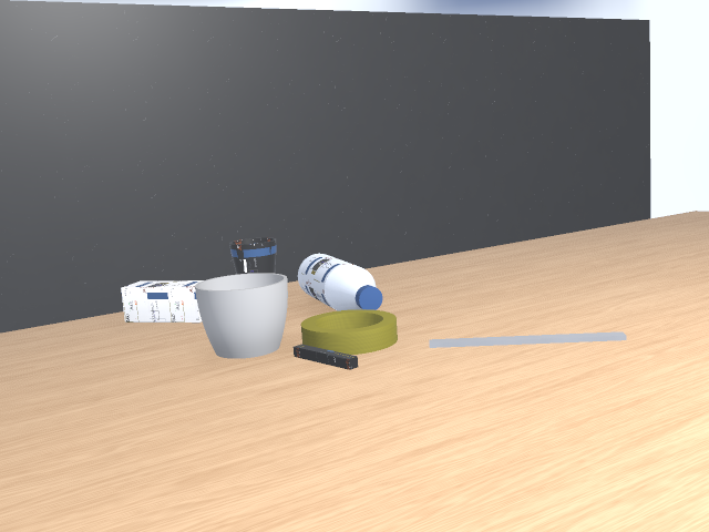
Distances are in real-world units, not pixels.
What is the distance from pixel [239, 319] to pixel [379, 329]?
around 5.7 inches
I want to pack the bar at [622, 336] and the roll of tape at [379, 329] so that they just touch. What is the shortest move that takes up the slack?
around 1.5 inches
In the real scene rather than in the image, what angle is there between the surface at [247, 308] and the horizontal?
around 84 degrees
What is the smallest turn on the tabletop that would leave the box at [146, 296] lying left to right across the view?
around 17 degrees
